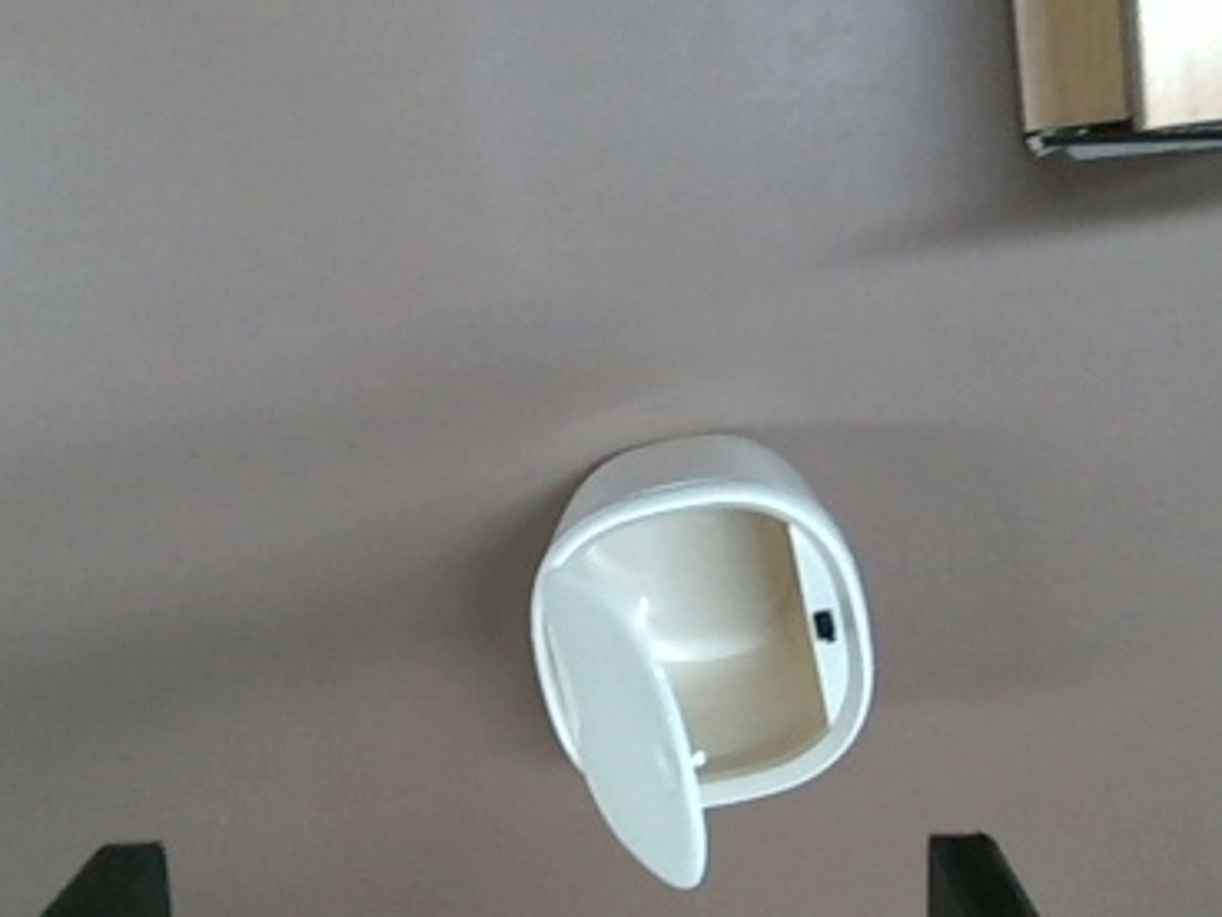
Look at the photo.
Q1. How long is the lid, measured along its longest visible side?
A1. About 4in.

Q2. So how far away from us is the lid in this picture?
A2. About 20in.

